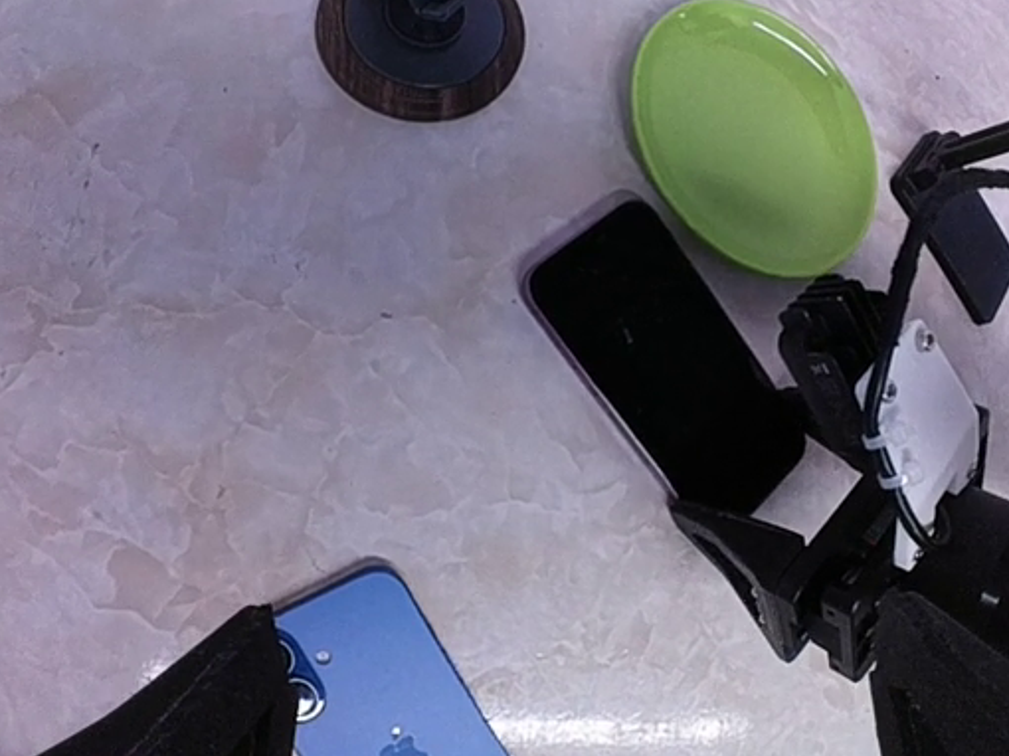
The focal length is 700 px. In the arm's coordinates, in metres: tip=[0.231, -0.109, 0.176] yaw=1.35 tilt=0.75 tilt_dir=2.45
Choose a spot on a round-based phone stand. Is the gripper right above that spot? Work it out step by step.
Round-based phone stand: pixel (418, 68)
Spot straight below the gripper: (399, 525)
Offset right in the picture ≈ 0.001 m
Offset up in the picture ≈ 0.183 m
Picture right, in the arm's axes = (cos(yaw), sin(yaw)) = (cos(1.35), sin(1.35)) = (0.219, 0.976)
Picture up, in the arm's axes = (-sin(yaw), cos(yaw)) = (-0.976, 0.219)
Move = offset right * picture right + offset up * picture up = 0.001 * (0.219, 0.976) + 0.183 * (-0.976, 0.219) = (-0.178, 0.041) m
New position = tip + move = (0.231, -0.109) + (-0.178, 0.041) = (0.053, -0.068) m
Distance to move = sqrt((-0.178)^2 + 0.041^2) = 0.183 m
Lined up (within 0.02 m)? 0.183 >= 0.02, so no
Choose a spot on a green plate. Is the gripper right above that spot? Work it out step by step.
Green plate: pixel (752, 131)
Spot straight below the gripper: (399, 525)
Offset right in the picture ≈ 0.170 m
Offset up in the picture ≈ 0.182 m
Picture right, in the arm's axes = (cos(yaw), sin(yaw)) = (cos(1.35), sin(1.35)) = (0.219, 0.976)
Picture up, in the arm's axes = (-sin(yaw), cos(yaw)) = (-0.976, 0.219)
Move = offset right * picture right + offset up * picture up = 0.170 * (0.219, 0.976) + 0.182 * (-0.976, 0.219) = (-0.140, 0.206) m
New position = tip + move = (0.231, -0.109) + (-0.140, 0.206) = (0.091, 0.097) m
Distance to move = sqrt((-0.140)^2 + 0.206^2) = 0.249 m
Lined up (within 0.02 m)? 0.249 >= 0.02, so no
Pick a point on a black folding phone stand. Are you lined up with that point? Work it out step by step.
Black folding phone stand: pixel (968, 242)
Spot straight below the gripper: (399, 525)
Offset right in the picture ≈ 0.339 m
Offset up in the picture ≈ 0.141 m
Picture right, in the arm's axes = (cos(yaw), sin(yaw)) = (cos(1.35), sin(1.35)) = (0.219, 0.976)
Picture up, in the arm's axes = (-sin(yaw), cos(yaw)) = (-0.976, 0.219)
Move = offset right * picture right + offset up * picture up = 0.339 * (0.219, 0.976) + 0.141 * (-0.976, 0.219) = (-0.063, 0.362) m
New position = tip + move = (0.231, -0.109) + (-0.063, 0.362) = (0.168, 0.253) m
Distance to move = sqrt((-0.063)^2 + 0.362^2) = 0.367 m
Lined up (within 0.02 m)? 0.367 >= 0.02, so no
